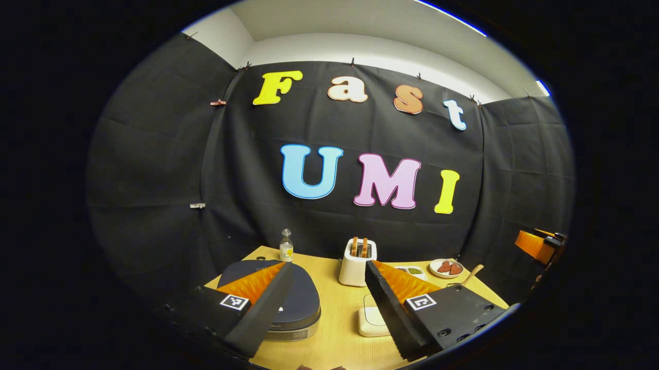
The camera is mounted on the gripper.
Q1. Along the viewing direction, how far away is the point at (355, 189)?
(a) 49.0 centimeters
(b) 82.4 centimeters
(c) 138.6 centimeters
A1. (b)

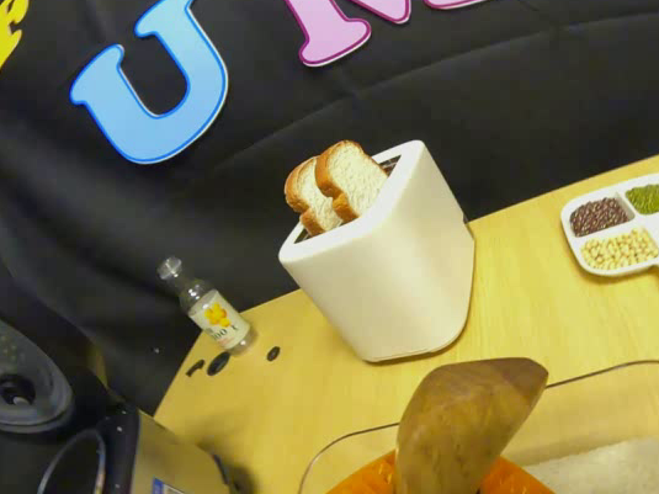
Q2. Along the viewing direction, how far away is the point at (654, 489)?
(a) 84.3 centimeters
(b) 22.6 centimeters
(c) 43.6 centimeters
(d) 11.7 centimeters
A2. (d)

